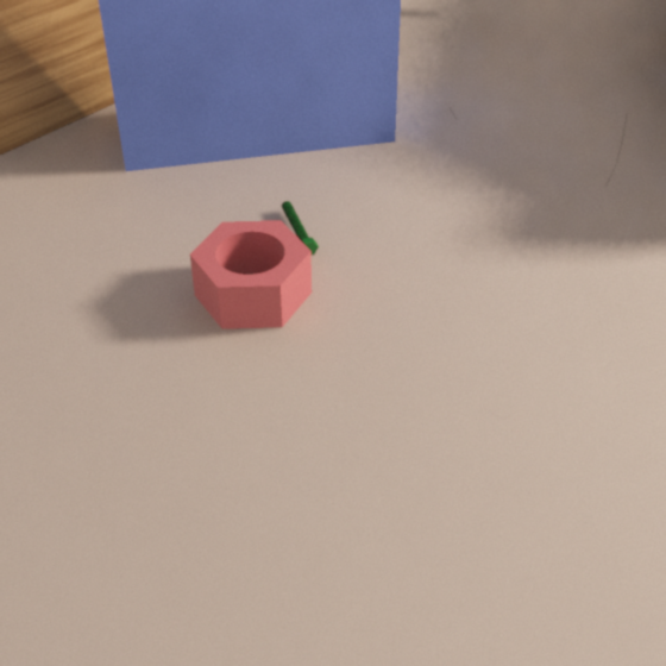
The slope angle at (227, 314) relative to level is 90 degrees.
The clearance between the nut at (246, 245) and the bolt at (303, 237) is 5 mm.
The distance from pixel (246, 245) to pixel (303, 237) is 18 mm.
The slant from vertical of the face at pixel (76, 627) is 90 degrees.
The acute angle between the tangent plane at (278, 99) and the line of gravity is 0 degrees.
